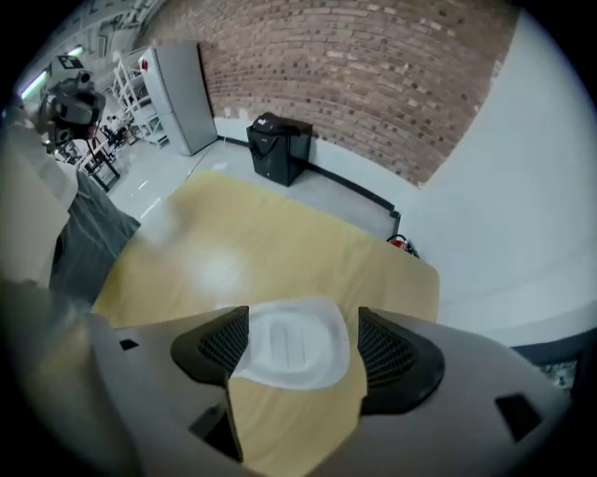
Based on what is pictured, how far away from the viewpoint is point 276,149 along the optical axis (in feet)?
3.331

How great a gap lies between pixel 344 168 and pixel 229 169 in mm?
1269

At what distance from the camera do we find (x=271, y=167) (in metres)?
1.205

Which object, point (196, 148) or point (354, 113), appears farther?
point (196, 148)

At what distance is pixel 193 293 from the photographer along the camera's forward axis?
0.180 meters

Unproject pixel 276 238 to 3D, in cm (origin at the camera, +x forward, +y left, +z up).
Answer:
(23.1, 3.9, 0.2)

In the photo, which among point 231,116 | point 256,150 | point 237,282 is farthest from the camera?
point 231,116

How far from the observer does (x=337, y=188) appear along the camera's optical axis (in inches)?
54.52

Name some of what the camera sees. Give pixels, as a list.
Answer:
- grey cabinet [182,97]

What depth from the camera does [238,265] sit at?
207mm

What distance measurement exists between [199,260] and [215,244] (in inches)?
1.54

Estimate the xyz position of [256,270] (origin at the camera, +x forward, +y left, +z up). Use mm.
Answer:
(205, 66, -47)

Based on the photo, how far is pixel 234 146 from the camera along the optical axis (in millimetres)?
1627

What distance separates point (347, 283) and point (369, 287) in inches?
1.51

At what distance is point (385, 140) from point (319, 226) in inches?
46.90

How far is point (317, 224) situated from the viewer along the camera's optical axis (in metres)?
0.247

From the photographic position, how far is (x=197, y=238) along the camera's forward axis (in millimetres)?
222

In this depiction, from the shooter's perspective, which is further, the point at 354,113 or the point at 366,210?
the point at 366,210
